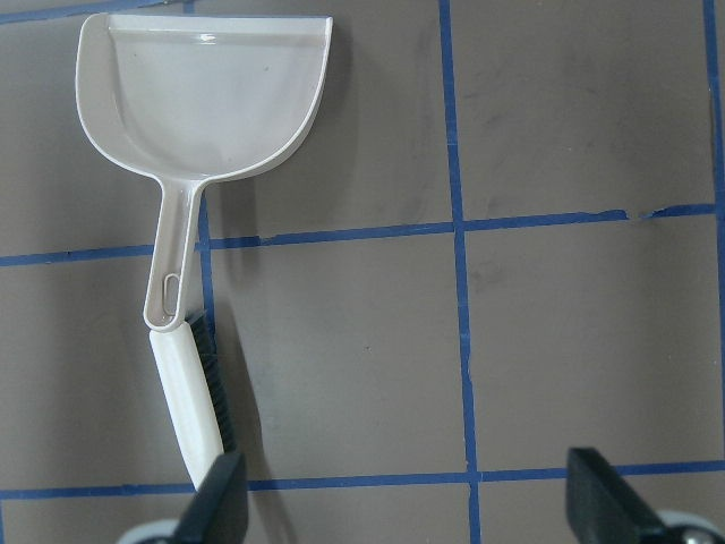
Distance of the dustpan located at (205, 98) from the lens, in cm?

50.1cm.

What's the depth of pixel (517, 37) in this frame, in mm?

481mm.

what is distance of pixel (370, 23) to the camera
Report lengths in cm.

48.9cm.

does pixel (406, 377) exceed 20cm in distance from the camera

Yes.

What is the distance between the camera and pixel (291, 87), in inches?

19.4in.

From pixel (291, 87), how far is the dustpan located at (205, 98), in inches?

3.3in.

